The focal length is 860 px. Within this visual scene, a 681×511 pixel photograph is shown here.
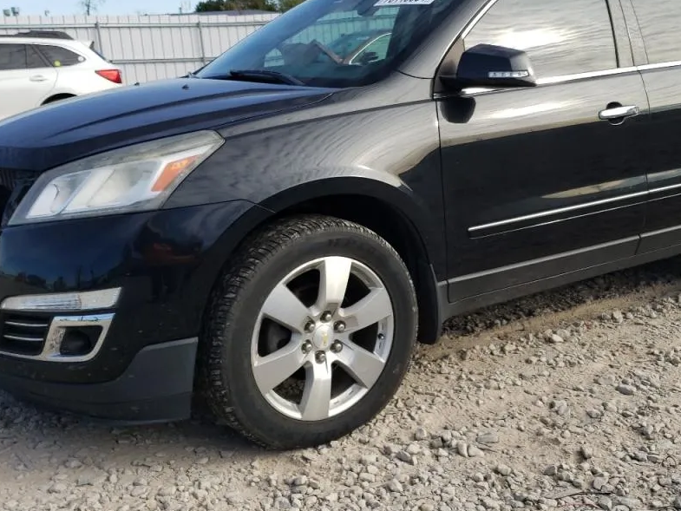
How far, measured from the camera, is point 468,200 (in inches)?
127

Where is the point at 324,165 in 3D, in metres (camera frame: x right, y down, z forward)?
(-0.05, -0.30, 2.89)

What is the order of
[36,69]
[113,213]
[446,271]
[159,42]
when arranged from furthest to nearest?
[159,42] > [36,69] > [446,271] > [113,213]

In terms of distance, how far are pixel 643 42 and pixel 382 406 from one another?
6.51 feet

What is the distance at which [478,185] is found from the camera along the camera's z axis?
3.23m

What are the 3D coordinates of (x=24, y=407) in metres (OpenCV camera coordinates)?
(-1.21, 0.58, 3.45)

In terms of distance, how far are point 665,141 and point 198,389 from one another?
229cm

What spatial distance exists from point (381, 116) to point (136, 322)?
1.09m

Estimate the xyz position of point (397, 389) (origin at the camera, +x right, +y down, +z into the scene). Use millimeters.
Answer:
(221, 513, 3315)

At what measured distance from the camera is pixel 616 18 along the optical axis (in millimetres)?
3650

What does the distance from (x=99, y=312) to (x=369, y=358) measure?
92 centimetres

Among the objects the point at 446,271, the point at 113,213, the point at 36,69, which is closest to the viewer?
the point at 113,213

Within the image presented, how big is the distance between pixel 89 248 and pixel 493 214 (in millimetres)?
1490

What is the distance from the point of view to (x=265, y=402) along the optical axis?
286 cm

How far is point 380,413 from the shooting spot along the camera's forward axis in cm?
328

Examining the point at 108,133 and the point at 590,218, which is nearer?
the point at 108,133

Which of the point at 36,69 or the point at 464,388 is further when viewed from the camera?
the point at 36,69

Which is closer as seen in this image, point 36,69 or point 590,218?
point 590,218

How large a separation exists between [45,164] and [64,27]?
20666mm

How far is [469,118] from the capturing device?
10.5 feet

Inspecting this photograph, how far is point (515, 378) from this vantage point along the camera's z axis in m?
3.55

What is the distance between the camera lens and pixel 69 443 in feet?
10.4

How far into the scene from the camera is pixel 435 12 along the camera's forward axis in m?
3.35
